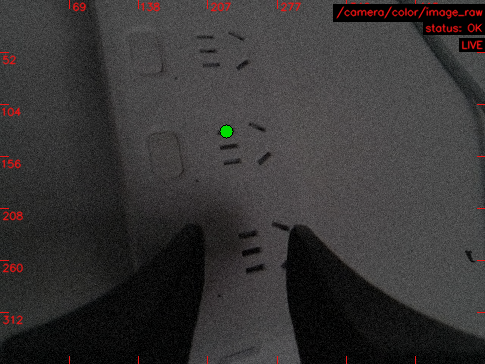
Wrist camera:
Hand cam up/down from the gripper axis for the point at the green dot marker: up
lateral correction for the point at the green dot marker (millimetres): 8 to the left
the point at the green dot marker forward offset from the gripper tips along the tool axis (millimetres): 49
